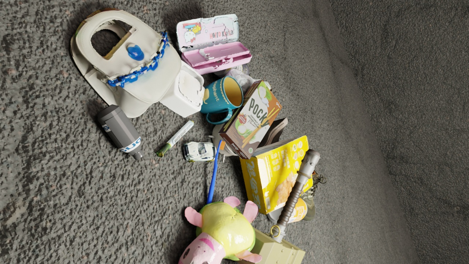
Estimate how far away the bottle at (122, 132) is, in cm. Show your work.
Opposite edges: (104, 108), (141, 157)
Actual size across the line of sight ≈ 11.4 cm
Size in the image = sqrt((141 - 104)^2 + (157 - 108)^2) = 61 px
Focal length ≈ 340 px
Distance from the camera = focal length * actual size / size in the image = 340 * 11.4 / 61 = 63.5 cm
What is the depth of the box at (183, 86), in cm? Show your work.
Opposite edges: (197, 72), (175, 112)
Actual size across the line of sight ≈ 10.8 cm
Size in the image = sqrt((197 - 175)^2 + (112 - 72)^2) = 46 px
Distance from the camera = focal length * actual size / size in the image = 340 * 10.8 / 46 = 79.8 cm
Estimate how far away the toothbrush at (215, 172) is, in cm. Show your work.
Opposite edges: (221, 140), (207, 204)
Actual size across the line of sight ≈ 15.7 cm
Size in the image = sqrt((221 - 207)^2 + (204 - 140)^2) = 66 px
Distance from the camera = focal length * actual size / size in the image = 340 * 15.7 / 66 = 80.9 cm
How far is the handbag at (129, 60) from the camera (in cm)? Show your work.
Opposite edges: (82, 21), (161, 99)
Actual size across the line of sight ≈ 21.9 cm
Size in the image = sqrt((161 - 82)^2 + (99 - 21)^2) = 111 px
Distance from the camera = focal length * actual size / size in the image = 340 * 21.9 / 111 = 67.1 cm
